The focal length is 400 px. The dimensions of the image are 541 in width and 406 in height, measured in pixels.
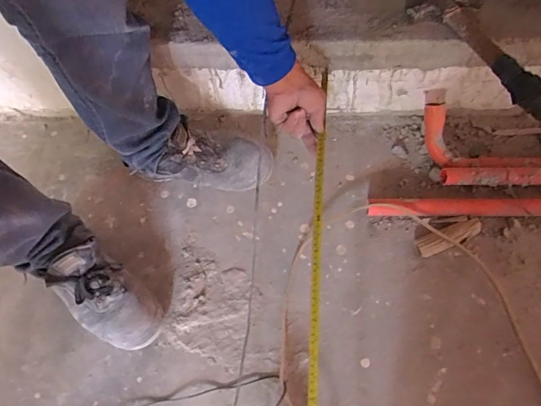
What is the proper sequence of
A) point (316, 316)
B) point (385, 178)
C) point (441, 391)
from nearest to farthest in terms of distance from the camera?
point (316, 316) → point (441, 391) → point (385, 178)

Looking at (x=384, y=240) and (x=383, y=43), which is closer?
(x=383, y=43)

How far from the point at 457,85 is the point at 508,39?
0.354ft

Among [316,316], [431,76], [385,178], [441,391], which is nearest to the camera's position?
[316,316]

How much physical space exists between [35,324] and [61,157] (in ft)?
1.179

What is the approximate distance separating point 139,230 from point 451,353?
614 mm

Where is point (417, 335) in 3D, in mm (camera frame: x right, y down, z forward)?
(254, 228, 691)

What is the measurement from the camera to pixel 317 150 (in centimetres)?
66.8

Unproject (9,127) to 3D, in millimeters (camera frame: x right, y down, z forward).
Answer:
(-593, -172, 908)

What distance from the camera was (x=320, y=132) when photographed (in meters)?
0.673

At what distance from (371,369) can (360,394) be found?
4.3 centimetres

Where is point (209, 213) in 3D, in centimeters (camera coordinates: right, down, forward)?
(-12.2, 2.1, 80.3)

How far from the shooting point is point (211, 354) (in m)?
0.691

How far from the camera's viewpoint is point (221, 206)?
0.807 metres

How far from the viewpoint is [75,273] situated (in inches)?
25.51

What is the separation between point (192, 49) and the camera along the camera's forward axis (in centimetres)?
70.6

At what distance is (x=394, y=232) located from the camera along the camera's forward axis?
2.520 ft

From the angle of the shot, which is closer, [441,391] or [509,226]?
[441,391]

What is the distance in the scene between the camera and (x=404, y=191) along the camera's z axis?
0.799 meters

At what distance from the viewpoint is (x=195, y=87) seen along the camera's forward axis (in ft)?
2.645

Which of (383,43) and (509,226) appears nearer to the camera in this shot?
(383,43)

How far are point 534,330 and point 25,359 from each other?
0.888 meters

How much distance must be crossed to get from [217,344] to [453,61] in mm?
640
